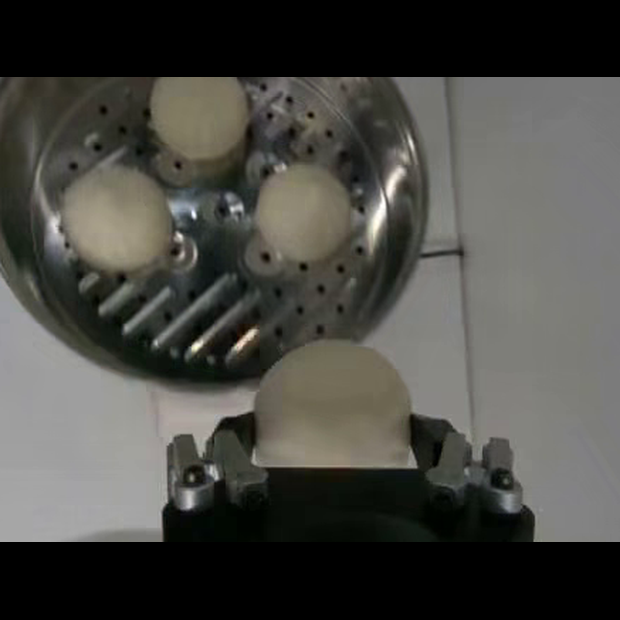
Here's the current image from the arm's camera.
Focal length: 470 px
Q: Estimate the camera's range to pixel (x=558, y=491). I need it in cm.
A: roughly 40.5 centimeters
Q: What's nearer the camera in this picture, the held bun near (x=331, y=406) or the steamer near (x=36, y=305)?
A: the held bun
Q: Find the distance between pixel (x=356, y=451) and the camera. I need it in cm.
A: roughly 21.0 centimeters
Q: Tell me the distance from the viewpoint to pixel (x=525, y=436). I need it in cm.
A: roughly 45.2 centimeters
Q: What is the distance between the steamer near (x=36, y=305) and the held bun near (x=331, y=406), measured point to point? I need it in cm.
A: roughly 18.8 centimeters
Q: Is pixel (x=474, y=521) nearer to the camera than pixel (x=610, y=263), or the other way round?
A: pixel (x=474, y=521)
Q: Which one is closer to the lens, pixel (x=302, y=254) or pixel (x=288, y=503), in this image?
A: pixel (x=288, y=503)
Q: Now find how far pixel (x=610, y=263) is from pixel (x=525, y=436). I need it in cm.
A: roughly 18.5 centimeters
